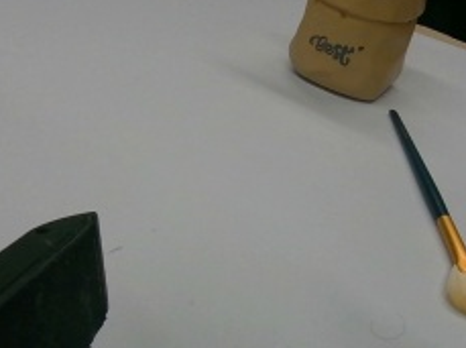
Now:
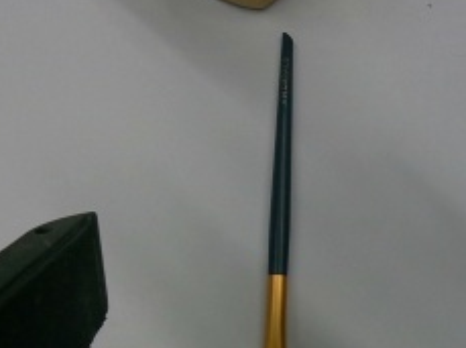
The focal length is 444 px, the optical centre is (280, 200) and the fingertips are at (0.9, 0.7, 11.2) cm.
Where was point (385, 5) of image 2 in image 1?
[443, 103]
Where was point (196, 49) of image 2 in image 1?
[336, 117]
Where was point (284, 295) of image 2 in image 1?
[453, 226]
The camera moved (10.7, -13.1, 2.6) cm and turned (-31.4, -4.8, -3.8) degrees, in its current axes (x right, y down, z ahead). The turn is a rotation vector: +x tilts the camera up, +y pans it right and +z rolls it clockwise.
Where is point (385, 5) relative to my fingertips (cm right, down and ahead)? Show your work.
In image 1: (443, 103)
Lens distortion: small
Corrected for the turn = (443, 103) rotated by (31.4, 4.8, 3.8) degrees = (573, -218)
Disparity in y = -218 - 5 = -223 px
Pixels from centre = -218 - 200 = -418 px
Depth = (focal length * move down - pixels from centre * move ahead) / disparity = (444 * (-13.1) - (-418) * 2.6) / (-223) = (-5816.4 - (-1086.8)) / (-223) = -4729.6 / (-223) = 21.2 cm
Right of the camera = (x - centre x) * depth / focal length = (385 - 280) * 21.2 / 444 = 5.0 cm
Down from the camera = (y - centre y) * depth / focal length = (5 - 200) * 21.2 / 444 = -9.3 cm
From the fingertips = (right, down, depth) - fingertips = (5.0, -9.3, 21.2) - (0.9, 0.7, 11.2) = (4.1, -10.0, 10.0) cm
Between the fingers? no
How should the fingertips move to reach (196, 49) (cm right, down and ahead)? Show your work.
In image 1: (336, 117)
Lens distortion: small
Corrected for the turn = (336, 117) rotated by (31.4, 4.8, 3.8) degrees = (417, -197)
Disparity in y = -197 - 49 = -246 px
Pixels from centre = -197 - 200 = -397 px
Depth = (focal length * move down - pixels from centre * move ahead) / disparity = (444 * (-13.1) - (-397) * 2.6) / (-246) = (-5816.4 - (-1032.2)) / (-246) = -4784.2 / (-246) = 19.4 cm
Right of the camera = (x - centre x) * depth / focal length = (196 - 280) * 19.4 / 444 = -3.7 cm
Down from the camera = (y - centre y) * depth / focal length = (49 - 200) * 19.4 / 444 = -6.6 cm
From the fingertips = (right, down, depth) - fingertips = (-3.7, -6.6, 19.4) - (0.9, 0.7, 11.2) = (-4.6, -7.3, 8.2) cm
Between the fingers? no
